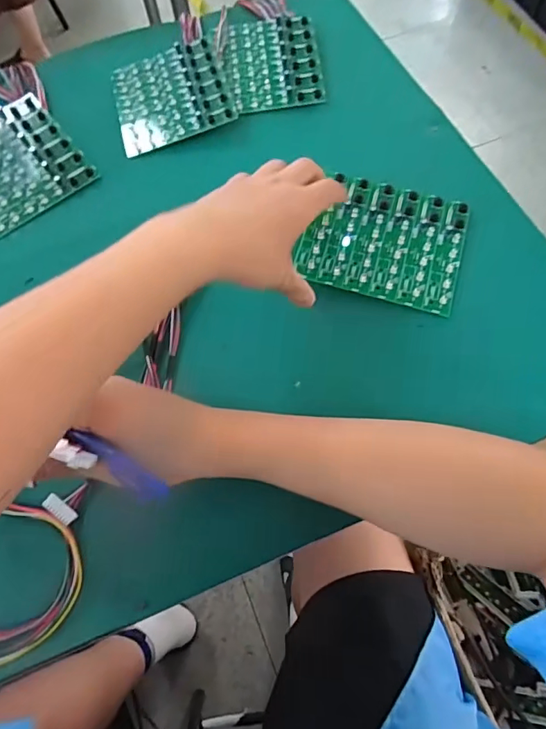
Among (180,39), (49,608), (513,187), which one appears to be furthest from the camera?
(513,187)

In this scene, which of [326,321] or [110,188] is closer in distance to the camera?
[326,321]

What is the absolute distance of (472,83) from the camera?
1.48 meters

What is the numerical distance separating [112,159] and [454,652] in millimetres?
619

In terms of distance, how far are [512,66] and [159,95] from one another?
55.56 inches

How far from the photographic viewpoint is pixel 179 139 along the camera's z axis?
48.4cm

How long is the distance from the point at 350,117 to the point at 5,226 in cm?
35.7

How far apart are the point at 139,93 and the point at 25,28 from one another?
49.56 inches

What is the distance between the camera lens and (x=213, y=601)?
950mm

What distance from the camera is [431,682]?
1.432 ft

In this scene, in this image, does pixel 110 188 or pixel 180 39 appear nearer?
pixel 110 188

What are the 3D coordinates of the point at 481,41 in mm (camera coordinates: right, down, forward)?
(676, -1045, 1538)

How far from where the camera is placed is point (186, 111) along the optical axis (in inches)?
19.31

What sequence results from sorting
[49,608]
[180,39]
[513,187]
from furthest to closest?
[513,187]
[180,39]
[49,608]

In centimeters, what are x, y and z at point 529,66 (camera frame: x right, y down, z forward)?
(77.0, -89.2, 142.6)

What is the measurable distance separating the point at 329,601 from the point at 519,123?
1.42 m

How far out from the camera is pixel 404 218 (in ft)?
1.40

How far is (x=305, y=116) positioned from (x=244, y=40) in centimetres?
12.9

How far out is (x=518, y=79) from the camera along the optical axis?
4.676ft

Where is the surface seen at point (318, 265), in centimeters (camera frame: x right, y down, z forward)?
(4.0, -8.6, 41.3)

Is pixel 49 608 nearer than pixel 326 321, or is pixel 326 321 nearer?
pixel 49 608

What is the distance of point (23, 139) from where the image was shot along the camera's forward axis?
1.584 feet

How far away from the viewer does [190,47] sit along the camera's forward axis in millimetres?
525
